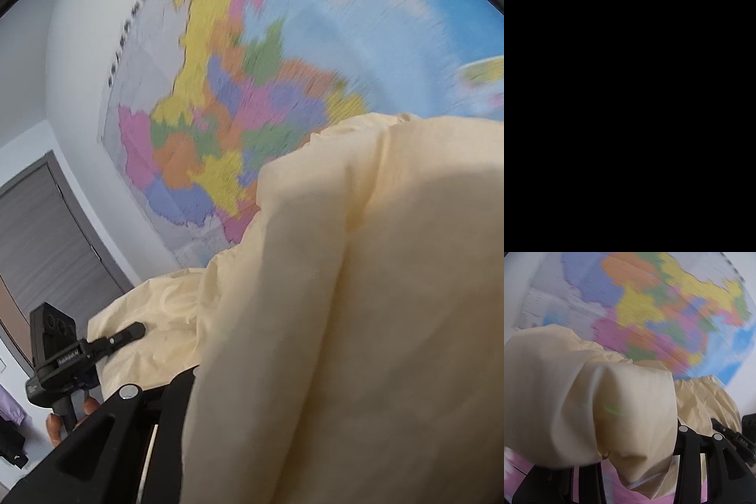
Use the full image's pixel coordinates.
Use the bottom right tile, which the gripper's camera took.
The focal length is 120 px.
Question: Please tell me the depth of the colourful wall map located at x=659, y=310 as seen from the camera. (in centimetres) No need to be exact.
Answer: I'd estimate 27 centimetres.

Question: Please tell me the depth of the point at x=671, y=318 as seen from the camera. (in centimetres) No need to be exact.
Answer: I'd estimate 28 centimetres.

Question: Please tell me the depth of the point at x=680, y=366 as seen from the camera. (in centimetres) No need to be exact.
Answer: I'd estimate 36 centimetres.

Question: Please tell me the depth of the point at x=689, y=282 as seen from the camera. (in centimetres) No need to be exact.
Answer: I'd estimate 22 centimetres.

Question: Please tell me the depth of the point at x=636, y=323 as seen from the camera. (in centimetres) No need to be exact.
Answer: I'd estimate 29 centimetres.

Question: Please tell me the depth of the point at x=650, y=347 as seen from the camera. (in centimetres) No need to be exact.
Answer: I'd estimate 33 centimetres.

